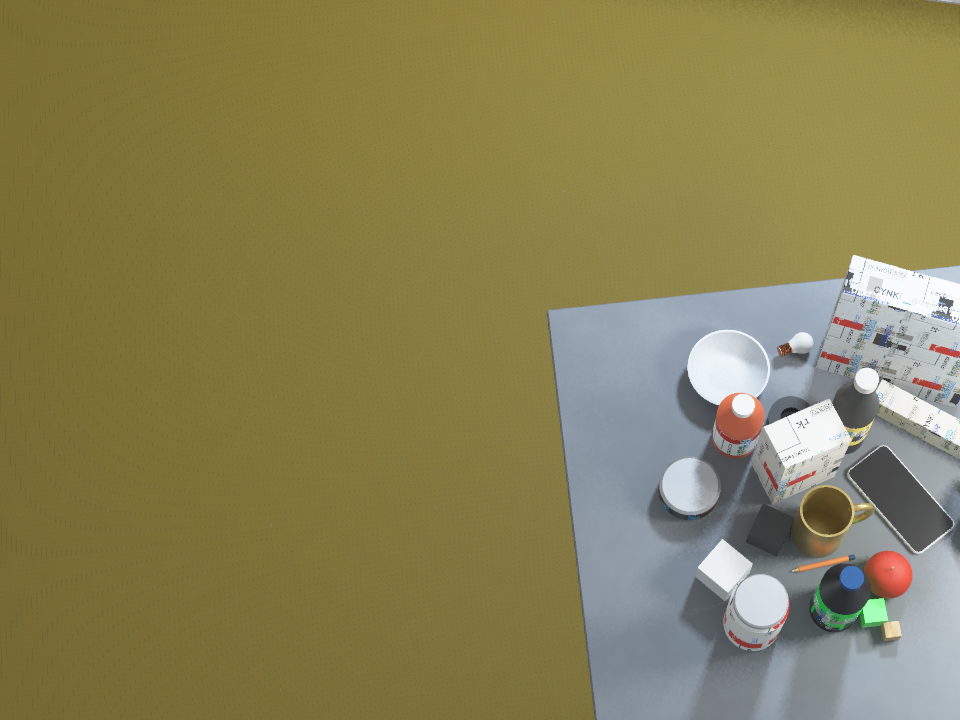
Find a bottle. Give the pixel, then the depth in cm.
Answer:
[840,597], 233.8 cm

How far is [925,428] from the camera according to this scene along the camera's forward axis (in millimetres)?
2518

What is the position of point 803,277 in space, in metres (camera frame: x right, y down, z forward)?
(0.625, -0.160, 3.517)

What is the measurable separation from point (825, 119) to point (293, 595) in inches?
55.46

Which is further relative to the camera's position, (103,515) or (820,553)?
(103,515)

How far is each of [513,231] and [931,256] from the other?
2.663 ft

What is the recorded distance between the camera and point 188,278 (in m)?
3.581

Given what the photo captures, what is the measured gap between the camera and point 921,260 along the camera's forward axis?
11.539 ft

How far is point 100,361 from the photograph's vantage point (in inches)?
138.94

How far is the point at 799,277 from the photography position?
3.517 meters

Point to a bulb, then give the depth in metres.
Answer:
(796,345), 2.591 metres

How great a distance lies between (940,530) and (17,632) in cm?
173.0

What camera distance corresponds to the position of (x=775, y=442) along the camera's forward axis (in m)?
2.392

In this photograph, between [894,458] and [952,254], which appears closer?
[894,458]

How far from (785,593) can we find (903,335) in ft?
1.234

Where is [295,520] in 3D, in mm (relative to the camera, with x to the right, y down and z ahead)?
(-345, 300, 3398)

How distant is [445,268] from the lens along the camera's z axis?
356.1 cm

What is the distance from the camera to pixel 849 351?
2510 mm
